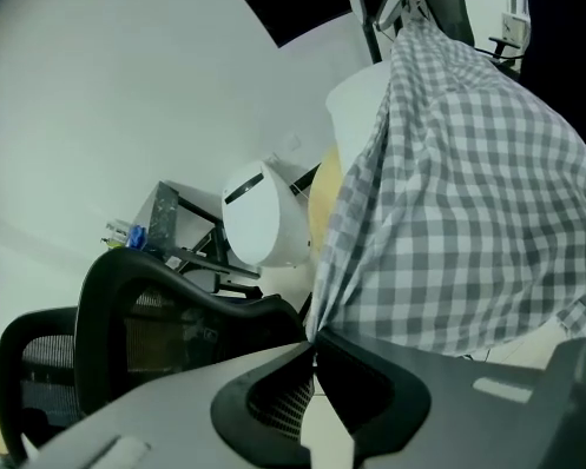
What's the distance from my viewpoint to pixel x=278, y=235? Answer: The depth is 0.854 metres.
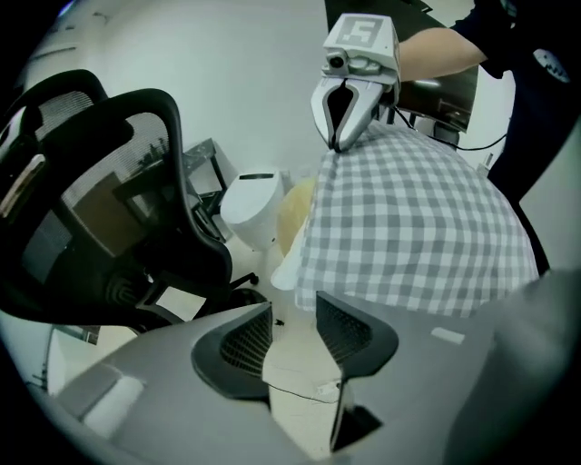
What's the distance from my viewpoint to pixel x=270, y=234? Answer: The depth is 1.036 metres.
